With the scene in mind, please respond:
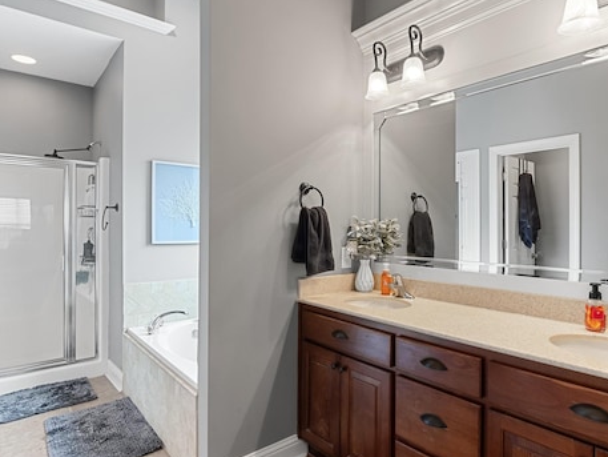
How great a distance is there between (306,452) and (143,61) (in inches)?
118

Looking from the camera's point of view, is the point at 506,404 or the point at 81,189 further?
the point at 81,189

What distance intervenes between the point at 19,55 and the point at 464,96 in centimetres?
359

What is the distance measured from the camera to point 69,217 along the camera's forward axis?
3599 millimetres

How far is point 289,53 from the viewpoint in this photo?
2155 mm

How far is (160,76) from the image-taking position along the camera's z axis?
3.29 m

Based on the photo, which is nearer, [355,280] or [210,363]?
[210,363]

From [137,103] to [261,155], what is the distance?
1654 mm

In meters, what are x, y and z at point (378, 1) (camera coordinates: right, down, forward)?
(0.48, -1.42, 2.46)

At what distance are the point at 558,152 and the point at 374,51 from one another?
1.21 m

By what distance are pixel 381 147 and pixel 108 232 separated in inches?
95.0

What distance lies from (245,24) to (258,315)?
57.2 inches

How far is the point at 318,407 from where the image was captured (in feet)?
6.73

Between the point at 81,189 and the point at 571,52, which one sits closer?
the point at 571,52

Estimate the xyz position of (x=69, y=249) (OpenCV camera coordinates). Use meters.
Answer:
(-1.97, 0.18, 3.60)

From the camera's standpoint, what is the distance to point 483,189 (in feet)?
6.36

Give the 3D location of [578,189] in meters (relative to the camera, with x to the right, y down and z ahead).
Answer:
(1.15, -0.16, 1.57)

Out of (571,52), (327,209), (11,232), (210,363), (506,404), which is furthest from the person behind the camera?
(11,232)

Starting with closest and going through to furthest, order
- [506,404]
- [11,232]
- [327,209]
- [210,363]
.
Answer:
[506,404] < [210,363] < [327,209] < [11,232]

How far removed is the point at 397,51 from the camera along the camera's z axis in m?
2.32

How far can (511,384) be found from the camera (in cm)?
123

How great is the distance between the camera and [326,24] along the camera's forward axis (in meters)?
2.32

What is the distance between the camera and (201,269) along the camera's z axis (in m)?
1.97
